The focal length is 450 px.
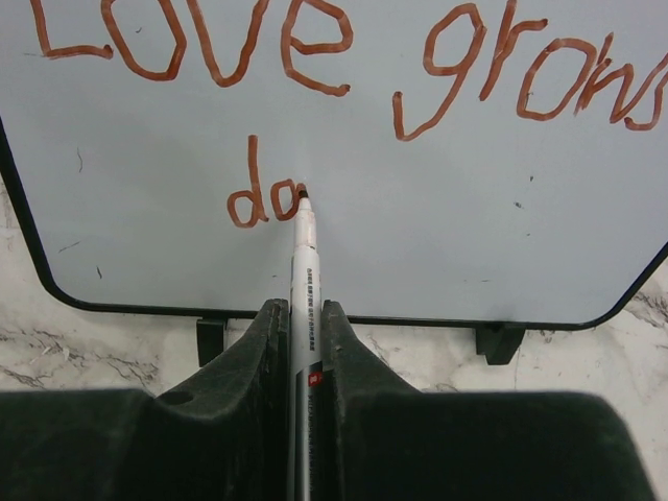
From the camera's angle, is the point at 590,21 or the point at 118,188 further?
the point at 118,188

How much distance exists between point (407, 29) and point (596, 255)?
0.473ft

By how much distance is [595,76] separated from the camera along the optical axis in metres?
0.160

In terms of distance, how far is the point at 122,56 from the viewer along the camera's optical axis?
146 mm

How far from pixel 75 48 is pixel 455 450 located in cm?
16.5

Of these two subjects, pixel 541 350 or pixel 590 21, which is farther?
pixel 541 350

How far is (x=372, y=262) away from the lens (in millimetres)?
211

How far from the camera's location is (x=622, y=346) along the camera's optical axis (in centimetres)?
29.4

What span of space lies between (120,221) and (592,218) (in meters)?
0.205

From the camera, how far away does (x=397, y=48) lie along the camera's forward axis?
0.149 m

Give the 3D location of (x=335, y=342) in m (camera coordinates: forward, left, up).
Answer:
(0.103, 0.000, -0.021)

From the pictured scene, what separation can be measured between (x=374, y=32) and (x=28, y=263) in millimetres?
211

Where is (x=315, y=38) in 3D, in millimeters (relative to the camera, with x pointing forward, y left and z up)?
(145, 6, 68)

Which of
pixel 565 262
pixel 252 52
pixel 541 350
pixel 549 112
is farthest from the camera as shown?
pixel 541 350

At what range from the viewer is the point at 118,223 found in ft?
0.615

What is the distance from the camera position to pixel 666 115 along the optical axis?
17.1 cm

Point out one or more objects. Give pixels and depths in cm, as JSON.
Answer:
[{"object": "white marker", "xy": [305, 273], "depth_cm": 14.7}]

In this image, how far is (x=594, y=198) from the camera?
19.5cm
